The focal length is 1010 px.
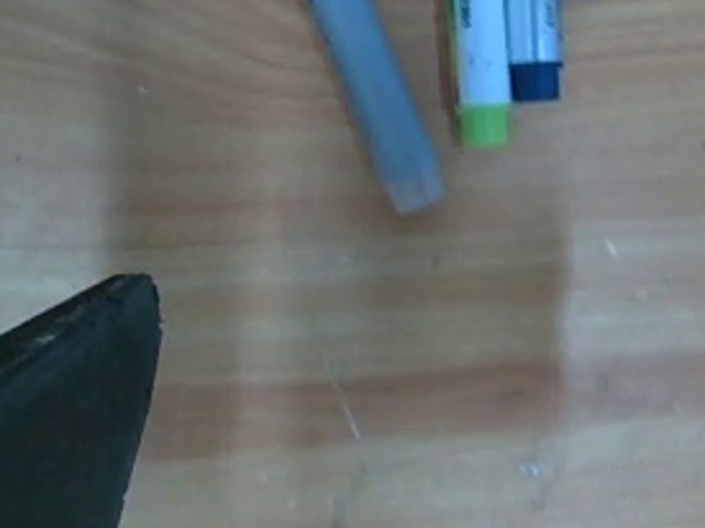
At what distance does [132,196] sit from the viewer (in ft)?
0.626

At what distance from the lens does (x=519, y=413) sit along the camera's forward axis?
20.1 centimetres

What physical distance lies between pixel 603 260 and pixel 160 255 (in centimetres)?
8.7

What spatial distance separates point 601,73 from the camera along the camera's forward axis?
19.4cm

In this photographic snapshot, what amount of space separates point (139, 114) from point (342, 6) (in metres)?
0.043

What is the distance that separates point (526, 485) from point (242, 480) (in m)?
0.056

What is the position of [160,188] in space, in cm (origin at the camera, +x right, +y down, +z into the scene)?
(-3.6, -1.4, 19.1)

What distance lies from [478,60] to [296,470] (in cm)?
8.6

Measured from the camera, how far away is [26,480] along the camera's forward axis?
11.0 cm

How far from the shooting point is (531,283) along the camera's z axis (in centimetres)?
19.8

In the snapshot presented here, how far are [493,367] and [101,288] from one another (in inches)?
3.38

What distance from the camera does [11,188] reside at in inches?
7.45

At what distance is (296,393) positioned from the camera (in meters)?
0.198

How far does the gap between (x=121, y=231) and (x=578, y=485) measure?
0.339 feet

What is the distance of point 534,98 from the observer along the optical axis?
186mm

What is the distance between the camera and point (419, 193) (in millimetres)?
188

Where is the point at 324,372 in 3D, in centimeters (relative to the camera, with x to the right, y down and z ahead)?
(-0.5, 2.1, 19.8)

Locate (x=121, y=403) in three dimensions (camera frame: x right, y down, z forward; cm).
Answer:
(-3.1, 1.8, 13.9)
